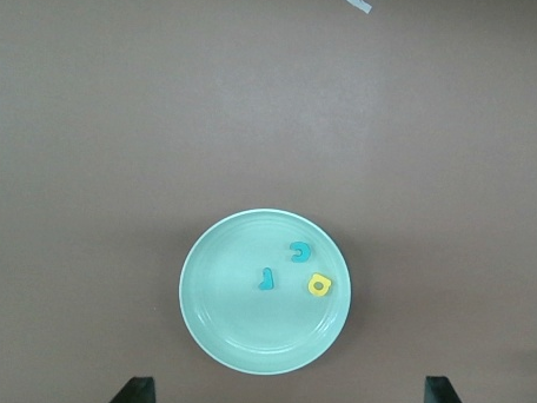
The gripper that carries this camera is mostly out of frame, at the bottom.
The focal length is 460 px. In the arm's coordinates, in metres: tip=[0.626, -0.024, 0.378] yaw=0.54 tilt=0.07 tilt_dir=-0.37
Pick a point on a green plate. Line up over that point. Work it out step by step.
Green plate: pixel (258, 319)
Going straight down, the gripper lands at: (297, 223)
Offset right in the image ≈ -0.050 m
Offset up in the image ≈ -0.119 m
Image right, in the arm's axes = (cos(yaw), sin(yaw)) = (cos(0.54), sin(0.54)) = (0.858, 0.514)
Image up, in the arm's axes = (-sin(yaw), cos(yaw)) = (-0.514, 0.858)
Move = offset right × image right + offset up × image up = -0.050 × (0.858, 0.514) + (-0.119) × (-0.514, 0.858) = (0.018, -0.128) m
Goal = tip + move = (0.626, -0.024) + (0.018, -0.128) = (0.644, -0.152) m
Distance to move = √(0.018² + (-0.128)²) = 0.129 m
Lined up before moving (within 0.02 m)? 0.129 ≥ 0.02, so no
